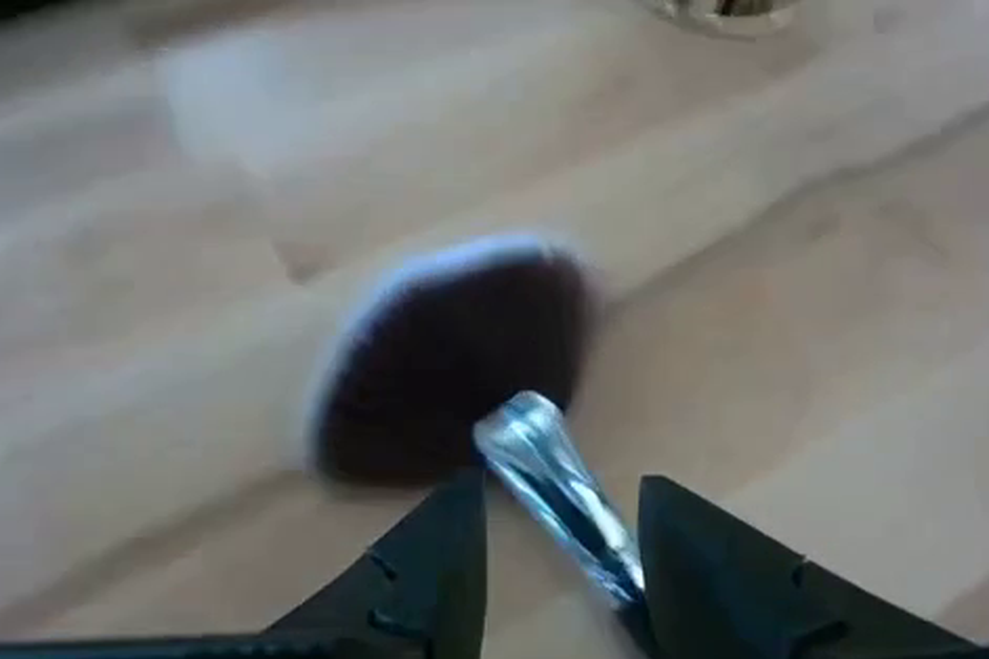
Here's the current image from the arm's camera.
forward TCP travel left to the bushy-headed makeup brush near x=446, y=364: 0.045m
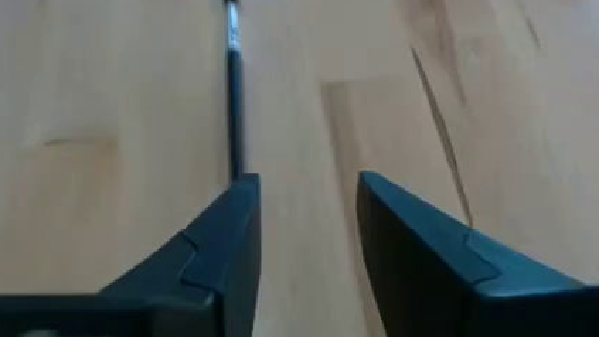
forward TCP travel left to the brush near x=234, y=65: 0.105m
